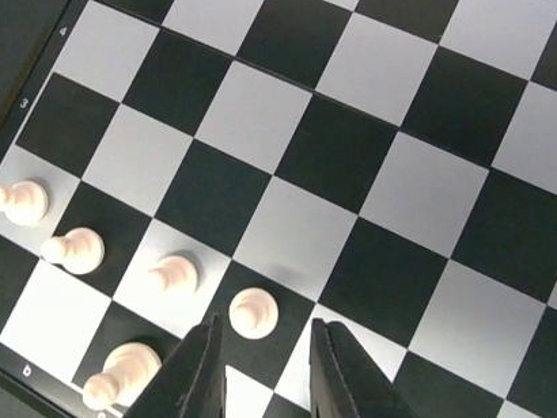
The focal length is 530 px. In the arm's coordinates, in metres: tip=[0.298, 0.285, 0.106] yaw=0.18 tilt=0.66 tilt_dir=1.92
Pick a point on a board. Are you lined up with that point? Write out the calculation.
Board: at (372, 78)
Going straight down, the gripper lands at: (296, 315)
Gap right in the image ≈ 0.027 m
Gap up in the image ≈ 0.080 m
Image right, in the arm's axes = (cos(yaw), sin(yaw)) = (cos(0.18), sin(0.18)) = (0.984, 0.179)
Image up, in the arm's axes = (-sin(yaw), cos(yaw)) = (-0.179, 0.984)
Move = gap right × image right + gap up × image up = 0.027 × (0.984, 0.179) + 0.080 × (-0.179, 0.984) = (0.012, 0.084) m
Target = tip + move = (0.298, 0.285) + (0.012, 0.084) = (0.310, 0.369) m
Length of the move = √(0.012² + 0.084²) = 0.085 m
Lined up (within 0.02 m)? 0.085 ≥ 0.02, so no
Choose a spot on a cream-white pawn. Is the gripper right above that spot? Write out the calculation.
Cream-white pawn: at (131, 365)
Going straight down, the gripper lands at: (296, 315)
Gap right in the image ≈ -0.053 m
Gap up in the image ≈ -0.016 m
Image right, in the arm's axes = (cos(yaw), sin(yaw)) = (cos(0.18), sin(0.18)) = (0.984, 0.179)
Image up, in the arm's axes = (-sin(yaw), cos(yaw)) = (-0.179, 0.984)
Move = gap right × image right + gap up × image up = -0.053 × (0.984, 0.179) + (-0.016) × (-0.179, 0.984) = (-0.049, -0.025) m
Target = tip + move = (0.298, 0.285) + (-0.049, -0.025) = (0.249, 0.260) m
Length of the move = √((-0.049)² + (-0.025)²) = 0.055 m
Lined up (within 0.02 m)? 0.055 ≥ 0.02, so no
